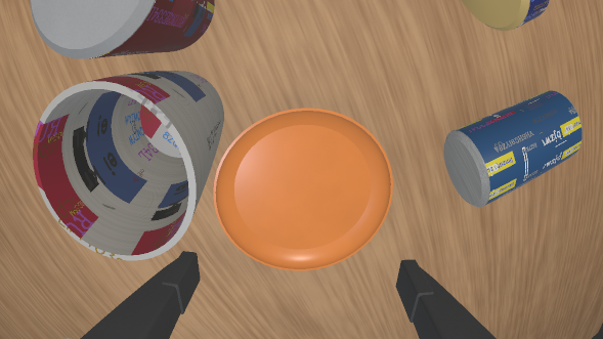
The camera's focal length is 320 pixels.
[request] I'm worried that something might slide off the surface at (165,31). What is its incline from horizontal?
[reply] 90 degrees
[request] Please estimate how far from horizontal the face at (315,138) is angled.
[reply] 0 degrees
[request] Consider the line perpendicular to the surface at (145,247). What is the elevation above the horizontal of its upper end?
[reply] 1 degree
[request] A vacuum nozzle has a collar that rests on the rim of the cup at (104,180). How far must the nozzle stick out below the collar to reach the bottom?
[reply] 117 mm
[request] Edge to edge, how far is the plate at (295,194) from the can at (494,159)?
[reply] 53 mm
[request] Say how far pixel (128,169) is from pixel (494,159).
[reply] 251 mm
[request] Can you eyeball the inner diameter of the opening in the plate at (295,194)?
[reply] 139 mm
